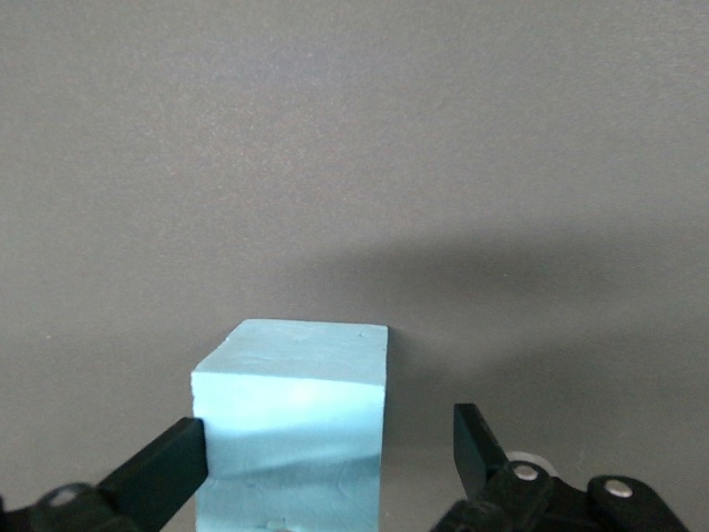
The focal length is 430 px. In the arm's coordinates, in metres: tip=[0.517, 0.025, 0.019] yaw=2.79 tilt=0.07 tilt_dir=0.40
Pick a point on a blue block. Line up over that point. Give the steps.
Blue block: at (294, 426)
Where the gripper would land: (331, 433)
Gap right in the image: about -0.007 m
Gap up in the image: about 0.020 m
Image right, in the arm's axes = (cos(yaw), sin(yaw)) = (cos(2.79), sin(2.79)) = (-0.939, 0.344)
Image up, in the arm's axes = (-sin(yaw), cos(yaw)) = (-0.344, -0.939)
Move = gap right * image right + gap up * image up = -0.007 * (-0.939, 0.344) + 0.020 * (-0.344, -0.939) = (0.000, -0.021) m
Goal = tip + move = (0.517, 0.025) + (0.000, -0.021) = (0.517, 0.004) m
Length of the move = sqrt(0.000^2 + (-0.021)^2) = 0.021 m
Lined up already (within 0.02 m)? 0.021 >= 0.02, so no
